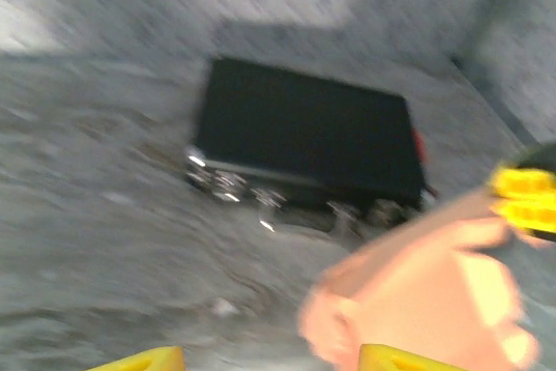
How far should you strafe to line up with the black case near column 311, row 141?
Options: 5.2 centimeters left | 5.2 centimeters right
5.2 centimeters right

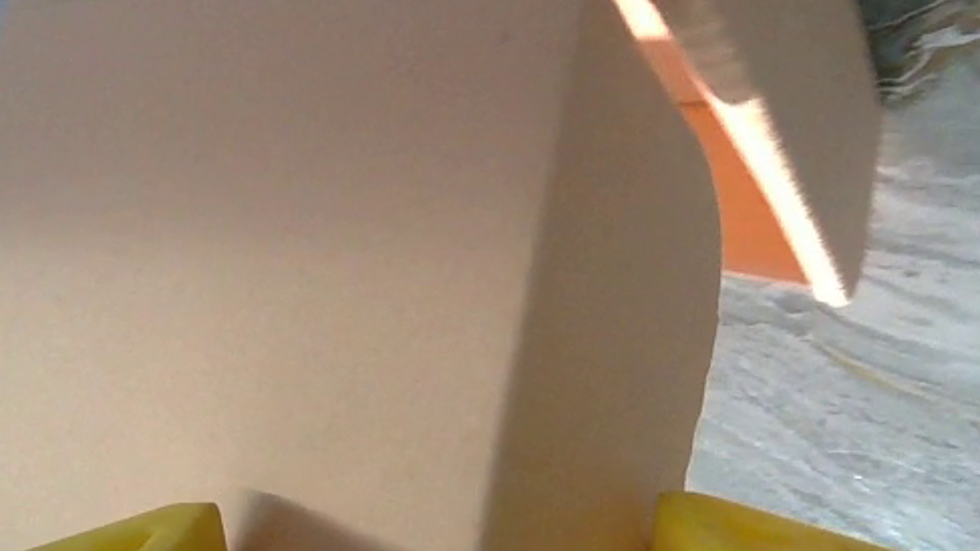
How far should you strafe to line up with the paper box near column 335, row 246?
1.2 centimeters left

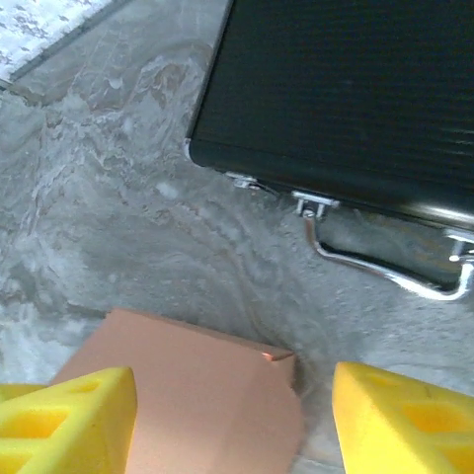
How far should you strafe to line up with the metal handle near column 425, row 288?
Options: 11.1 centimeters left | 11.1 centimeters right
11.1 centimeters right

